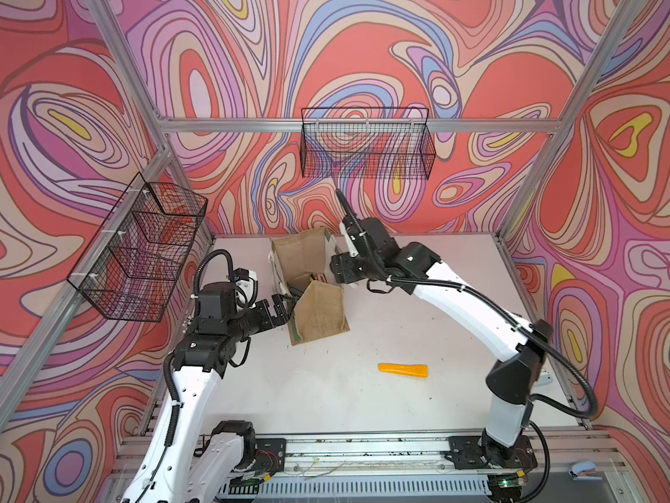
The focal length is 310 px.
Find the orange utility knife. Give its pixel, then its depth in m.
(408, 370), 0.881 m
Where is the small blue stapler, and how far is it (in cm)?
(587, 469), 72.0 cm
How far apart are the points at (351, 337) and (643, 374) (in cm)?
69.6
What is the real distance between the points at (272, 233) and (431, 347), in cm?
74.2
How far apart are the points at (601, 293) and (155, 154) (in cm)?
129.8
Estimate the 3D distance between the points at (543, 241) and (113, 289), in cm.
124.0
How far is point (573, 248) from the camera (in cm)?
88.1
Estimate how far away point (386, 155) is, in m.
1.02
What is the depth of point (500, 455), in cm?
64.8
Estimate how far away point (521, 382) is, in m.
0.46
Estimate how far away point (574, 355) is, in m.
0.89
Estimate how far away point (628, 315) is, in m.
0.71
